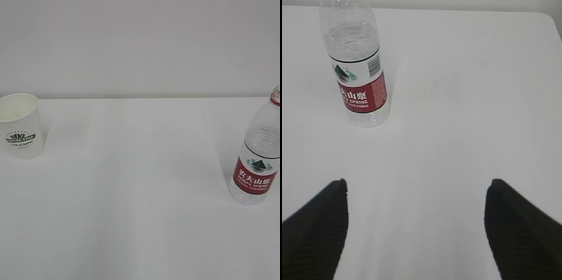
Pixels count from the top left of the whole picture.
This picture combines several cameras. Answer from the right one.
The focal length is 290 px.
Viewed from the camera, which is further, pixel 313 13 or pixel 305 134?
pixel 313 13

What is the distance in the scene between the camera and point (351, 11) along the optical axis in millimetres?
294

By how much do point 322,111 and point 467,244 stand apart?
0.284 metres

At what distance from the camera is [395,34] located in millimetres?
557

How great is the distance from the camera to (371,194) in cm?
35.9

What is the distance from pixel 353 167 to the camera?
381 millimetres

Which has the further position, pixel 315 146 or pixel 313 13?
pixel 313 13

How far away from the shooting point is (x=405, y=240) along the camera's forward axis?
12.79 inches

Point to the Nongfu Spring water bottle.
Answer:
(355, 69)

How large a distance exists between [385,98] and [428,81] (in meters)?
0.106

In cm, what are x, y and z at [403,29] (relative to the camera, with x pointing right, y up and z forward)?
(-3.7, 22.0, 56.5)

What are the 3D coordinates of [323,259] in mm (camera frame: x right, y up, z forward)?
(-30, -36, 89)

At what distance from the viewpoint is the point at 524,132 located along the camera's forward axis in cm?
41.7

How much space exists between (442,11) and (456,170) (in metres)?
0.385

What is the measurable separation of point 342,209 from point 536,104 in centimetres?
40.8

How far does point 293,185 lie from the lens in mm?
365

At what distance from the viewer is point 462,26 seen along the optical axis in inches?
22.54
